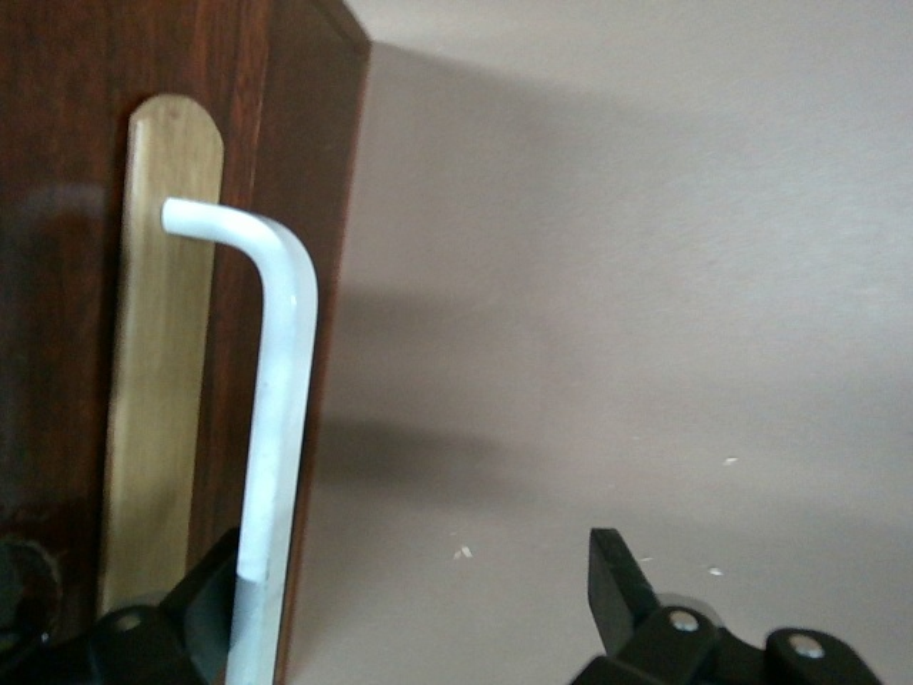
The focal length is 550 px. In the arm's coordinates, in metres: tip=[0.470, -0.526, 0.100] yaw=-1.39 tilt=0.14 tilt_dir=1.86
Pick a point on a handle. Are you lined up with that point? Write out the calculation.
Handle: pixel (278, 430)
Where the gripper would land: (471, 452)
Error right in the picture ≈ -0.022 m
Error up in the picture ≈ 0.050 m
Picture right, in the arm's axes = (cos(yaw), sin(yaw)) = (cos(-1.39), sin(-1.39)) = (0.180, -0.984)
Picture up, in the arm's axes = (-sin(yaw), cos(yaw)) = (0.984, 0.180)
Move = error right × picture right + error up × picture up = -0.022 × (0.180, -0.984) + 0.050 × (0.984, 0.180) = (0.045, 0.031) m
New position = tip + move = (0.470, -0.526) + (0.045, 0.031) = (0.515, -0.495) m
Distance to move = √(0.045² + 0.031²) = 0.055 m
Lined up (within 0.02 m)? 0.055 ≥ 0.02, so no
